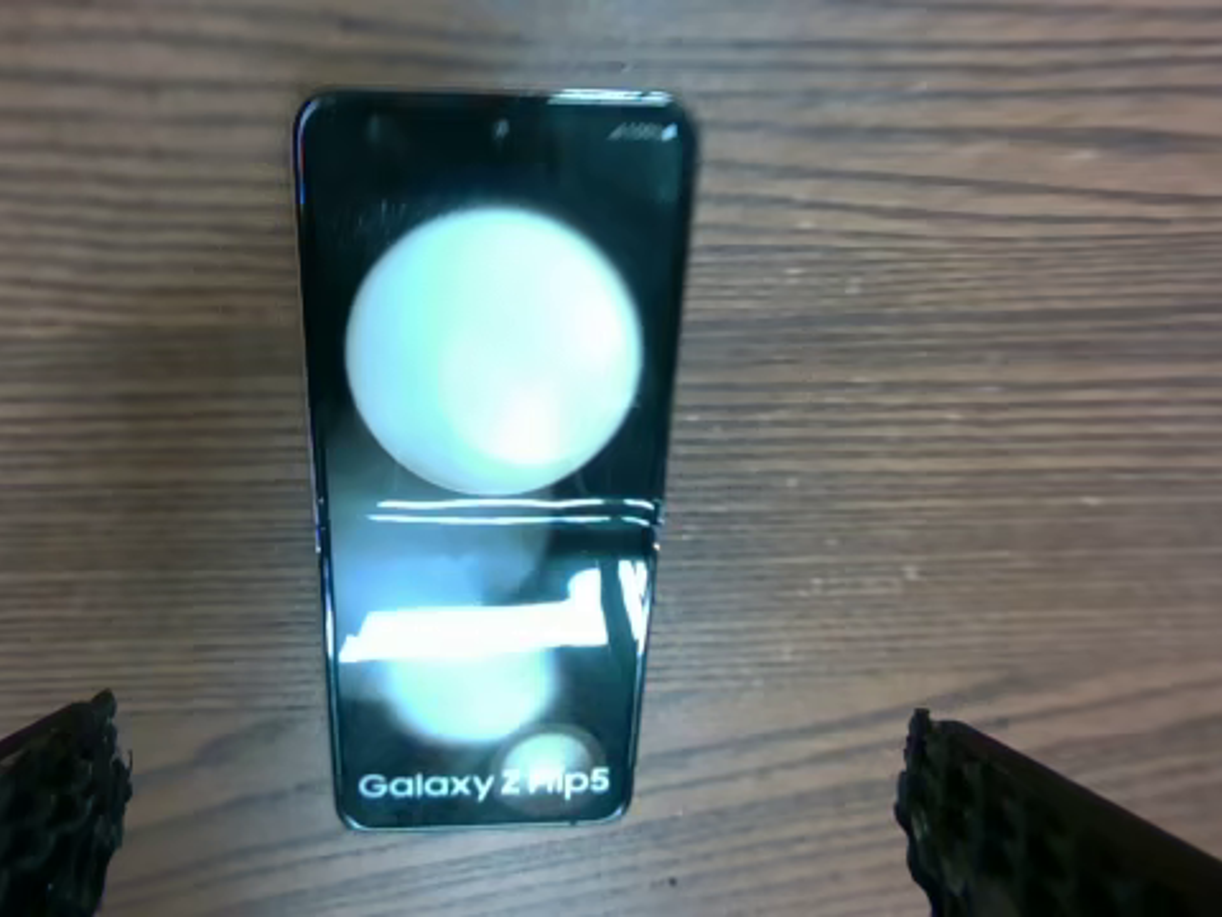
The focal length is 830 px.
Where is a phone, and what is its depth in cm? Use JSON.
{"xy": [495, 205], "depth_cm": 14.5}
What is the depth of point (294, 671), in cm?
18.8
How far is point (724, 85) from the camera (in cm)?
14.9
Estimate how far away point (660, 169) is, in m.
0.146
